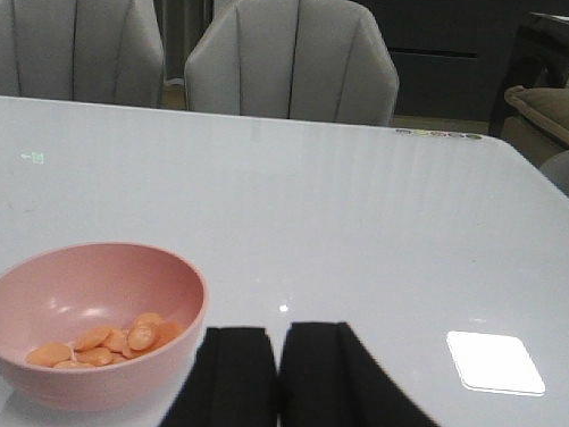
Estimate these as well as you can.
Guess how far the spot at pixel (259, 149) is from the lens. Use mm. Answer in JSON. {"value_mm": 762}
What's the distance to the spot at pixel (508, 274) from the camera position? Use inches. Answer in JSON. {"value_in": 20.4}
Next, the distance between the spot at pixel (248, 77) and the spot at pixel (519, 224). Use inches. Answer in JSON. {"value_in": 31.2}
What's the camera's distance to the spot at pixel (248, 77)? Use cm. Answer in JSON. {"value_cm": 126.0}
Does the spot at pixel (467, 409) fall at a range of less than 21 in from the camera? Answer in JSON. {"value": true}
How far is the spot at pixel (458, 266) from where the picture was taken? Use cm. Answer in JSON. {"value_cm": 52.4}
